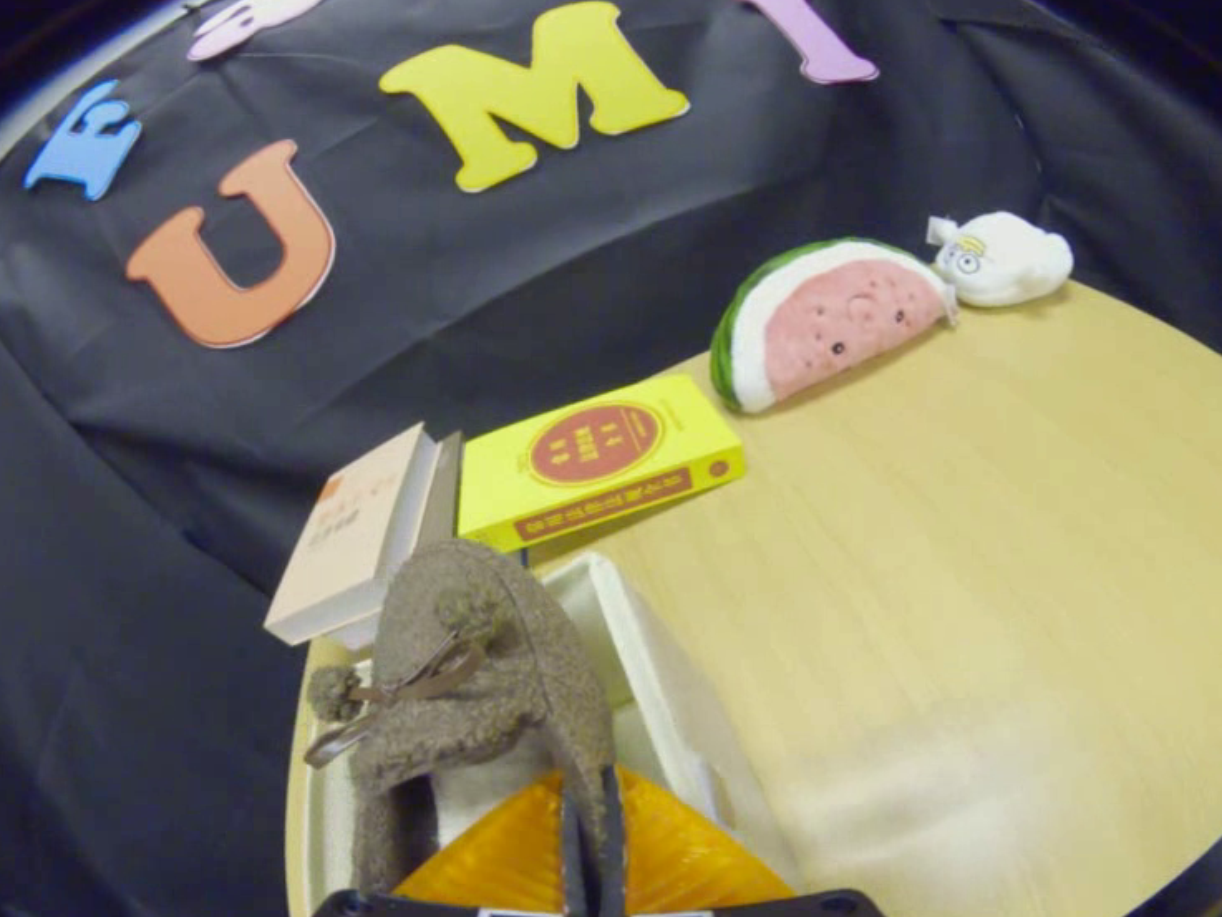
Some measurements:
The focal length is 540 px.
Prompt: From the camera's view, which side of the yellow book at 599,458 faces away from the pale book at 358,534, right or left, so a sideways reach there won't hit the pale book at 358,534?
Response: Right.

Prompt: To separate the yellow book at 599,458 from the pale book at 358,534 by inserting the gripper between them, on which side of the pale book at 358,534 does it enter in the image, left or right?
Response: Right.

